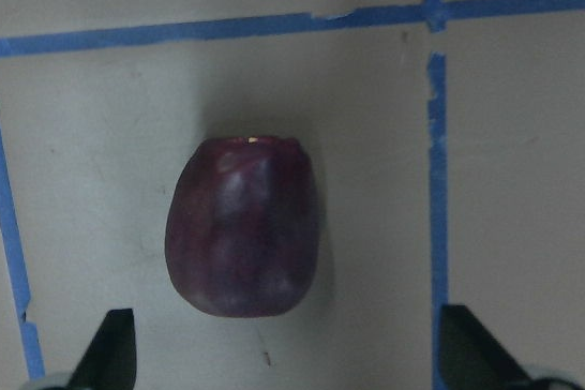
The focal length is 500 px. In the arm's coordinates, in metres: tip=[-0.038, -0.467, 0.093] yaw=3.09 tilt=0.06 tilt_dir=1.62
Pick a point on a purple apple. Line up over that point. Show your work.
Purple apple: at (243, 216)
Spot straight below the gripper: (273, 244)
Gap right in the image: about -0.013 m
Gap up in the image: about 0.013 m
Image right, in the arm's axes = (cos(yaw), sin(yaw)) = (cos(3.09), sin(3.09)) = (-0.999, 0.052)
Image up, in the arm's axes = (-sin(yaw), cos(yaw)) = (-0.052, -0.999)
Move = gap right * image right + gap up * image up = -0.013 * (-0.999, 0.052) + 0.013 * (-0.052, -0.999) = (0.012, -0.014) m
Goal = tip + move = (-0.038, -0.467) + (0.012, -0.014) = (-0.026, -0.481) m
Length of the move = sqrt(0.012^2 + (-0.014)^2) = 0.018 m
Lined up before the move (within 0.02 m)? 0.018 < 0.02, so yes
